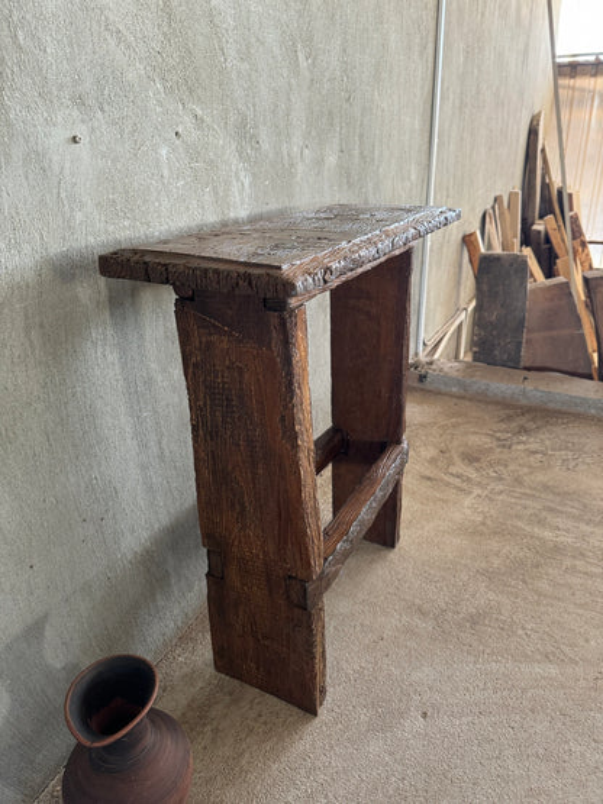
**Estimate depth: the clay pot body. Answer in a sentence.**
It's 1.19 metres away.

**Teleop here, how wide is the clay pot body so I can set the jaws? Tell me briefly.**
Just about 0.23 metres.

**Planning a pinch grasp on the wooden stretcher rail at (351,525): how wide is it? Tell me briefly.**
Somewhere near 0.06 metres.

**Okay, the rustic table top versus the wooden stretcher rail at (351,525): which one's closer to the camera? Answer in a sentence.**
The rustic table top is closer to the camera.

